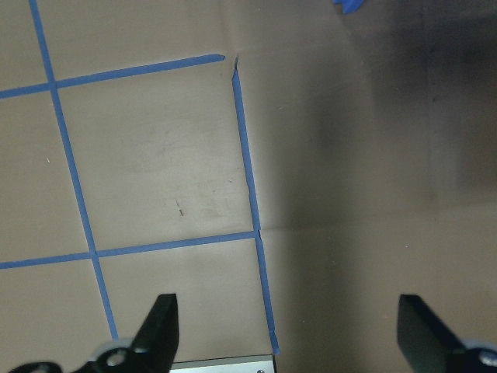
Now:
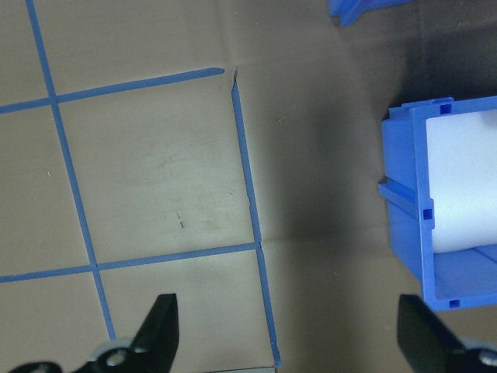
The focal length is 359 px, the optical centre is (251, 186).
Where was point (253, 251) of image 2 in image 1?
[252, 239]
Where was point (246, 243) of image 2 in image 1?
[245, 231]
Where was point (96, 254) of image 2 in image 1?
[95, 241]
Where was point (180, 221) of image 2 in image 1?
[179, 208]
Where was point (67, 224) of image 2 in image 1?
[67, 211]
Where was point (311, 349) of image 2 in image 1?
[308, 337]
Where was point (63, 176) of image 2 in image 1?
[62, 162]
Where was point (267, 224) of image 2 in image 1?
[266, 213]
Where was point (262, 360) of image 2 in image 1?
[260, 348]
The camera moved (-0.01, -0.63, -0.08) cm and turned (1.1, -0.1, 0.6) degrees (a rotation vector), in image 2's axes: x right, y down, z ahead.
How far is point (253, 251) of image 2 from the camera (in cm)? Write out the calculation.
Same point in image 1: (252, 239)
Lens distortion: small
Without the rotation = (252, 239) rotated by (-1.1, 0.1, -0.6) degrees = (253, 246)
Disparity in y = 246 - 251 = -5 px, too small to triangulate
Estimated depth ≈ 50.4 cm
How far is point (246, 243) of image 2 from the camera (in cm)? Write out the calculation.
Same point in image 1: (245, 231)
Lens distortion: small
Without the rotation = (245, 231) rotated by (-1.1, 0.1, -0.6) degrees = (246, 238)
Disparity in y = 238 - 243 = -5 px, too small to triangulate
Estimated depth ≈ 50.3 cm
